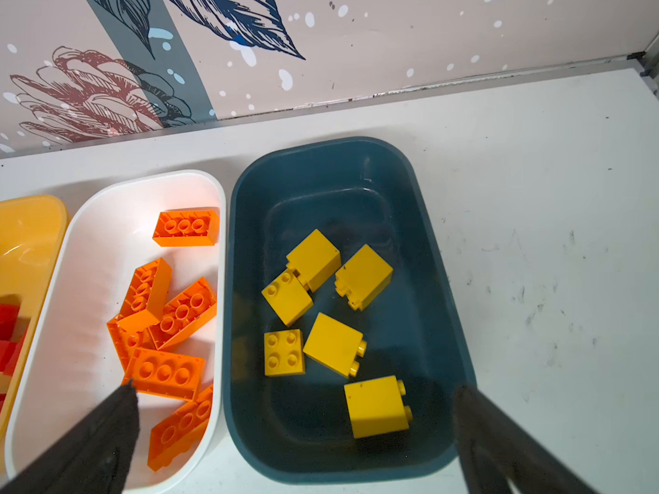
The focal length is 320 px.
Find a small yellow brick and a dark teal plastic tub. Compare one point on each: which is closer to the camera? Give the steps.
Small yellow brick: pixel (283, 357), depth ≈ 26.3 cm
Dark teal plastic tub: pixel (342, 189), depth ≈ 34.2 cm
Compare the depths: 26.3 < 34.2
Answer: small yellow brick
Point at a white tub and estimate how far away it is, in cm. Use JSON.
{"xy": [73, 369], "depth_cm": 28.5}
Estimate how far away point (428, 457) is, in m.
0.188
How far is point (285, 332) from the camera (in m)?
0.271
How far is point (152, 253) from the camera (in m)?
0.354
